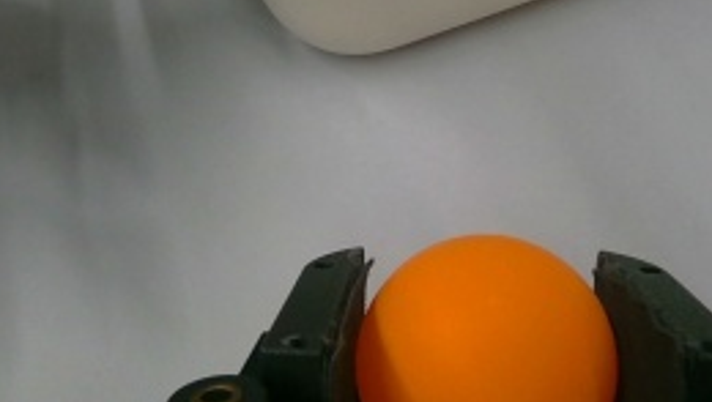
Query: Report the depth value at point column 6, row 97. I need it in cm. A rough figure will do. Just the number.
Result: 22
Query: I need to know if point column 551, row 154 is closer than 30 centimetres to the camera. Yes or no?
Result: Yes.
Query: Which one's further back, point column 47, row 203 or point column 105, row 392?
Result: point column 47, row 203
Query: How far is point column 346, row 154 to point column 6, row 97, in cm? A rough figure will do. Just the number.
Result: 13
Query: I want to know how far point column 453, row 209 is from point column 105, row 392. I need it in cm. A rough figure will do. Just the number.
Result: 10
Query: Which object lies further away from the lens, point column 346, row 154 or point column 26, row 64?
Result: point column 26, row 64
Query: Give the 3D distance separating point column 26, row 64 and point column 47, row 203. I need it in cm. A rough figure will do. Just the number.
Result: 7
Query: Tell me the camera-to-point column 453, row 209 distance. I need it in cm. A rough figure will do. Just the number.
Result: 17
